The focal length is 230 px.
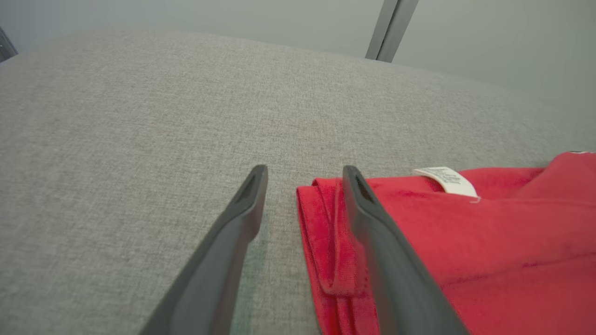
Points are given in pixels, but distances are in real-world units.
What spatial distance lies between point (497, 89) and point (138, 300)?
1.386 ft

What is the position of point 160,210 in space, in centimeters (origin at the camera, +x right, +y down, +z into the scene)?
(-7.3, 2.7, 11.6)

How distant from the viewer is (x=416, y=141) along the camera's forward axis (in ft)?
0.604

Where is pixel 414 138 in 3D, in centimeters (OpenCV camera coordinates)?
(9.4, -1.7, 18.6)

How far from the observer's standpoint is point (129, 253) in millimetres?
101

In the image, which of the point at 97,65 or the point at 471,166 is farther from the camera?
the point at 97,65

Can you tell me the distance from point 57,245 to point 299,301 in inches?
4.55

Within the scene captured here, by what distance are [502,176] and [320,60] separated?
21.3 cm

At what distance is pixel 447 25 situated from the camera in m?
0.534

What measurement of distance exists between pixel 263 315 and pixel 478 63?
777mm

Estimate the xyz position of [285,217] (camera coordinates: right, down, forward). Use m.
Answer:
(-0.008, 0.032, 0.124)

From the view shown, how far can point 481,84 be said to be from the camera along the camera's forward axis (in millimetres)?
301

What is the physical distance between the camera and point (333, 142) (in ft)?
0.555

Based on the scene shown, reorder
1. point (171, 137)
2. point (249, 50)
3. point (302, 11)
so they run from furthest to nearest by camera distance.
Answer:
point (302, 11), point (249, 50), point (171, 137)

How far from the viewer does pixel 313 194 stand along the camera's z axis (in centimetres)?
12.9

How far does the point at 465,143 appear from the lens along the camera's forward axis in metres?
0.192

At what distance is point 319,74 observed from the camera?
0.242 metres

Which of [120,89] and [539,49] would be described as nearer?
[120,89]

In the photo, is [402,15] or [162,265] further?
[402,15]

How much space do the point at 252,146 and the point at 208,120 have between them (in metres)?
0.042

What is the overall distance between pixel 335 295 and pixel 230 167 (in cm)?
9.0

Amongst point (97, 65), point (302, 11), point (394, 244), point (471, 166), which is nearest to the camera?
point (394, 244)

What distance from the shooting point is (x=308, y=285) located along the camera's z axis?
104mm
